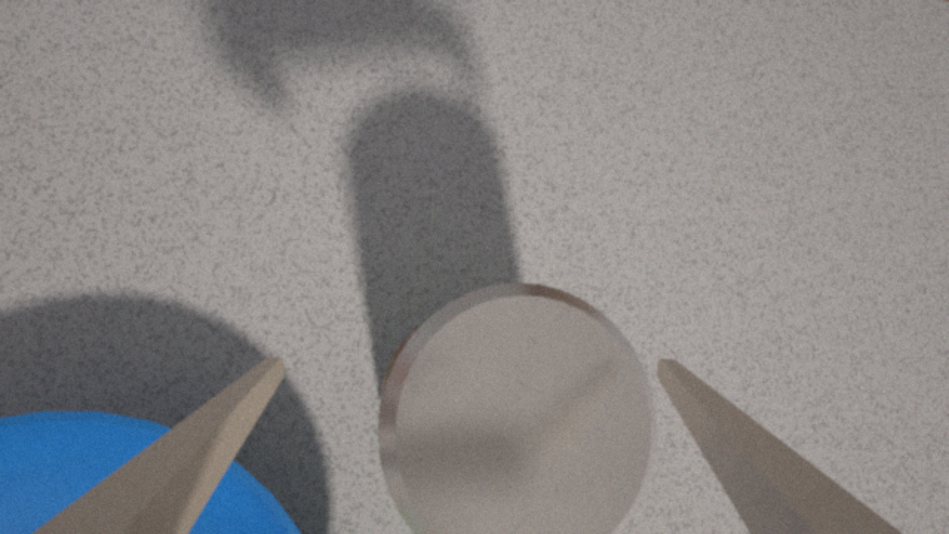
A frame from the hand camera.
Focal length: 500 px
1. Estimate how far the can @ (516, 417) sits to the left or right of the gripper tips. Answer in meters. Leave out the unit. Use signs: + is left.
-0.011
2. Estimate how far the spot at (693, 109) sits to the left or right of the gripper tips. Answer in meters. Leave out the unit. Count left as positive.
-0.125
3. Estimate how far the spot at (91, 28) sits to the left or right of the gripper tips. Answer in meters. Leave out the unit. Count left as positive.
+0.176
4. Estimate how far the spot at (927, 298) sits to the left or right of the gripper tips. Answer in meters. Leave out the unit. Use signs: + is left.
-0.261
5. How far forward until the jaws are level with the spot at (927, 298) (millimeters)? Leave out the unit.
161
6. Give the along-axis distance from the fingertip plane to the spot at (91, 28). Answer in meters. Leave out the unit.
0.149
